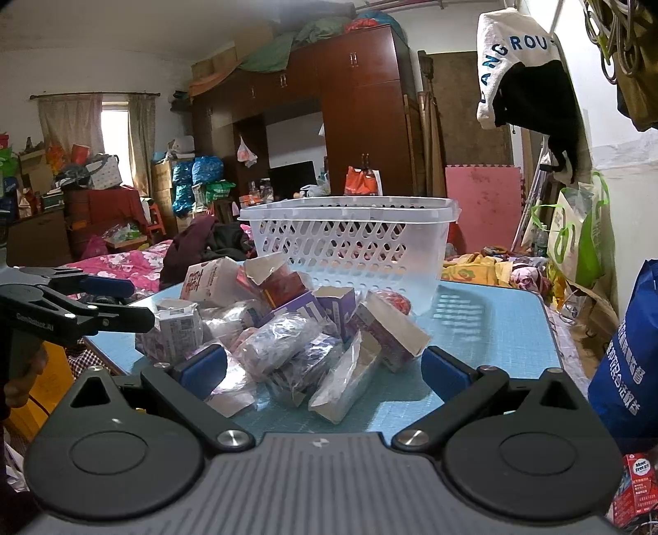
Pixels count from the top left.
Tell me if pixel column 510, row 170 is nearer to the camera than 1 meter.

no

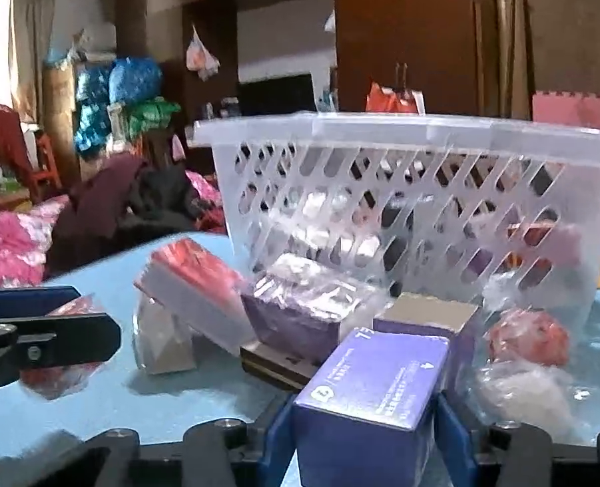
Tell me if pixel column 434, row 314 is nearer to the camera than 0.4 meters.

yes

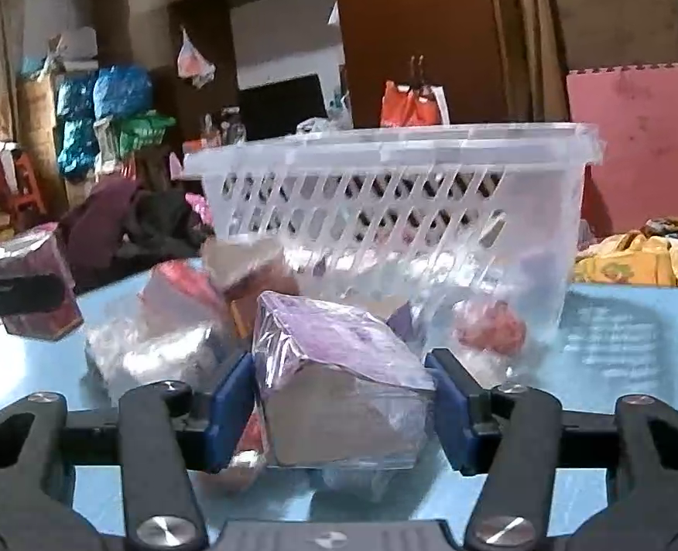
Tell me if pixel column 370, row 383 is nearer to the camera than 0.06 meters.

no

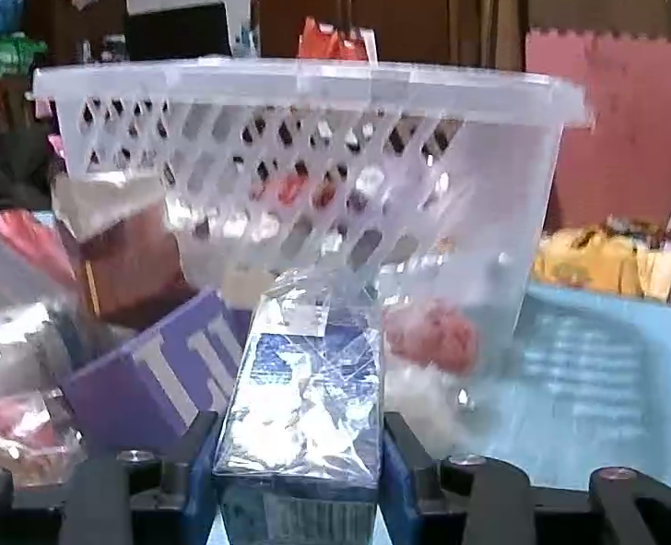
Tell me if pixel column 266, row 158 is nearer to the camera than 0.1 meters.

no

